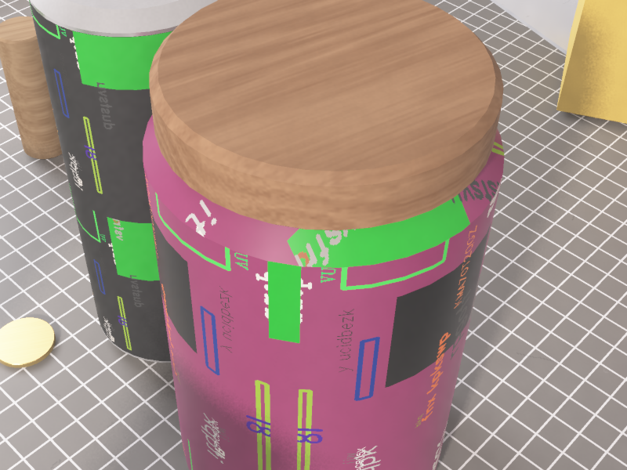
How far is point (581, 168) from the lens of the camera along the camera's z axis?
1.262ft

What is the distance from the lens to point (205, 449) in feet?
0.79

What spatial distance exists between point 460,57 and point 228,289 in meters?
0.07

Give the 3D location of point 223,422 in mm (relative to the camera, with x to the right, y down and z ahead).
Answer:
(-22, 47, 223)

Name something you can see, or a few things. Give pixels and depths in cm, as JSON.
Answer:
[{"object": "jar", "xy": [320, 226], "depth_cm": 17.1}, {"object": "coin", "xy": [26, 342], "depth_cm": 30.7}]

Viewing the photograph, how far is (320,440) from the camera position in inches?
8.49

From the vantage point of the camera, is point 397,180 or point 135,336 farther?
point 135,336

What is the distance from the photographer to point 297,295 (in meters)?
0.18

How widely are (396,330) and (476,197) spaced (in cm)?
3.3

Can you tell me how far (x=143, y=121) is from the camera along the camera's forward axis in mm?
230

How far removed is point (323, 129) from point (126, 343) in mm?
151

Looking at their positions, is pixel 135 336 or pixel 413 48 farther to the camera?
pixel 135 336

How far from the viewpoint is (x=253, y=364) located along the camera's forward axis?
0.20 m

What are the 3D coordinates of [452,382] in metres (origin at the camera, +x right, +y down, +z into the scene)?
(0.036, 0.039, 0.235)

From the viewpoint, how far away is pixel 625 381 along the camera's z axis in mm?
304

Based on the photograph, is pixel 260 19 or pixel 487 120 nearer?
pixel 487 120

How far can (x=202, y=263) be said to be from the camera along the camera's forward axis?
7.31 inches

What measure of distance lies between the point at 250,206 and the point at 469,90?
0.05m
